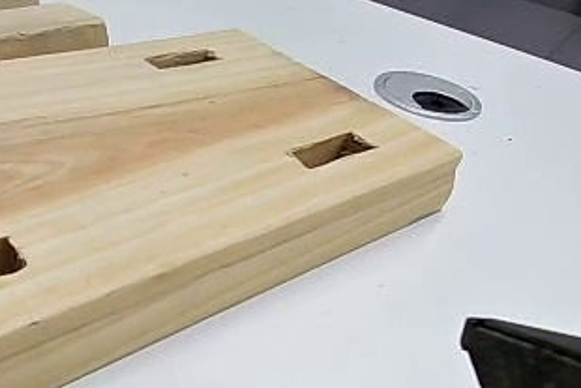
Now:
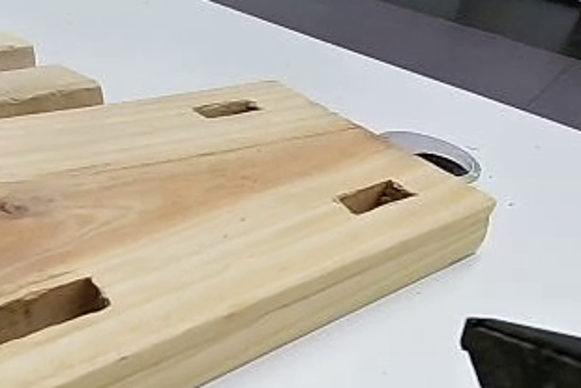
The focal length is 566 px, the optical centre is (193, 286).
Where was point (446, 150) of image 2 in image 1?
[448, 89]
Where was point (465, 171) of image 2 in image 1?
[466, 108]
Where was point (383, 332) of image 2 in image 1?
[379, 252]
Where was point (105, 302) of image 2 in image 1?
moved
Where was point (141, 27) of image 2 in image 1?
out of view
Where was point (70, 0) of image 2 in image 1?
out of view
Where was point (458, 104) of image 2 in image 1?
[461, 46]
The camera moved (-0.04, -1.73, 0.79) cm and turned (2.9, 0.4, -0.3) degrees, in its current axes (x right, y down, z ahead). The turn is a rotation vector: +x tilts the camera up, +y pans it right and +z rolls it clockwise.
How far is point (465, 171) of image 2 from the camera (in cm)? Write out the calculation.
In image 1: (466, 108)
Lens distortion: small
With the camera's turn undone = (466, 108) rotated by (-2.9, -0.4, 0.3) degrees = (458, 141)
Shift in y = 141 - 171 = -30 px
Pixels from centre = 141 - 286 = -145 px
Depth = (focal length * move down - pixels from centre * move ahead) / shift = (566 * (-1.73) - (-145) * 0.79) / (-30) = (-979.18 - (-114.55)) / (-30) = -864.63 / (-30) = 28.8 cm
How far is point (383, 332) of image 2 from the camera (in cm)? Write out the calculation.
In image 1: (379, 252)
Lens distortion: small
With the camera's turn undone = (379, 252) rotated by (-2.9, -0.4, 0.3) degrees = (374, 282)
Shift in y = 282 - 332 = -50 px
Pixels from centre = 282 - 286 = -4 px
Depth = (focal length * move down - pixels from centre * move ahead) / shift = (566 * (-1.73) - (-4) * 0.79) / (-50) = (-979.18 - (-3.16)) / (-50) = -976.02 / (-50) = 19.5 cm
